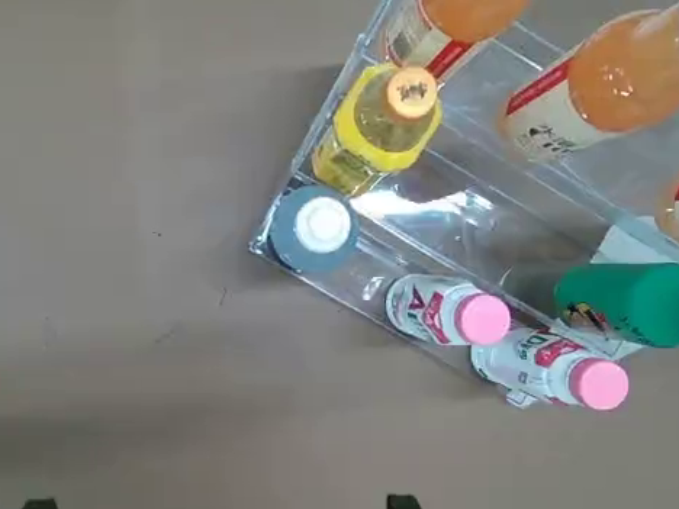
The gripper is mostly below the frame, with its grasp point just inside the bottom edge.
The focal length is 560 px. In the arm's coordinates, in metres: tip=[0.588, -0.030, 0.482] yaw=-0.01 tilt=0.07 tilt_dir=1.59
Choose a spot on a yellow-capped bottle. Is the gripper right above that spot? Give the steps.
Yellow-capped bottle: pixel (388, 116)
Going straight down, the gripper lands at: (253, 331)
Error right in the picture: about 0.082 m
Error up in the picture: about 0.153 m
Picture right, in the arm's axes = (cos(yaw), sin(yaw)) = (cos(-0.01), sin(-0.01)) = (1.000, -0.010)
Picture up, in the arm's axes = (-sin(yaw), cos(yaw)) = (0.010, 1.000)
Move = error right * picture right + error up * picture up = 0.082 * (1.000, -0.010) + 0.153 * (0.010, 1.000) = (0.084, 0.152) m
Goal = tip + move = (0.588, -0.030) + (0.084, 0.152) = (0.672, 0.122) m
Length of the move = sqrt(0.084^2 + 0.152^2) = 0.174 m
Lined up (within 0.02 m)? 0.174 >= 0.02, so no
